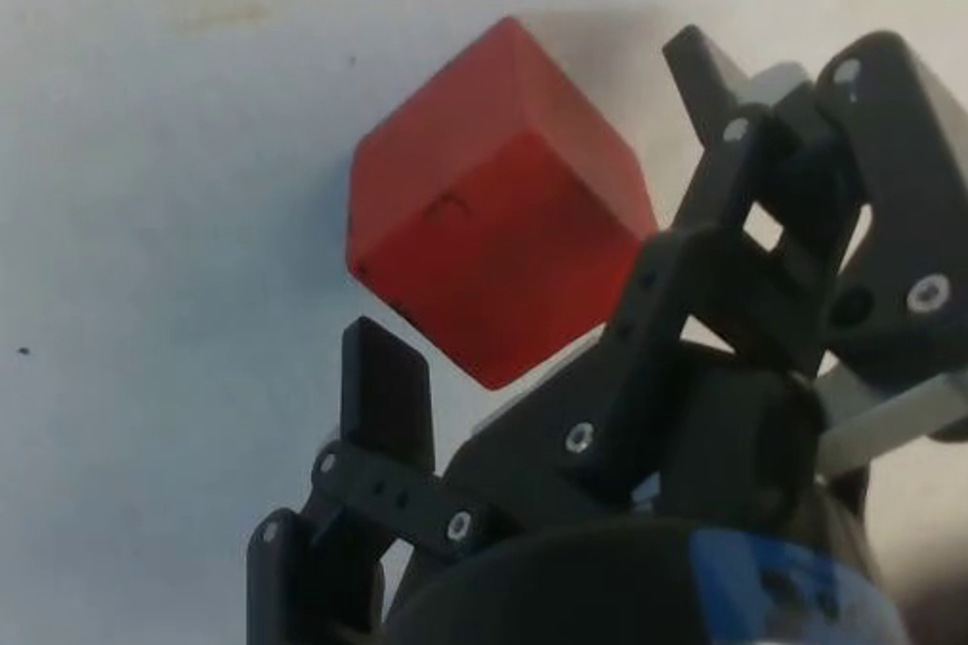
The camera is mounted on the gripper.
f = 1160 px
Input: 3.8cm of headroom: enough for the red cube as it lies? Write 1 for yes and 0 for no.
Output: 0
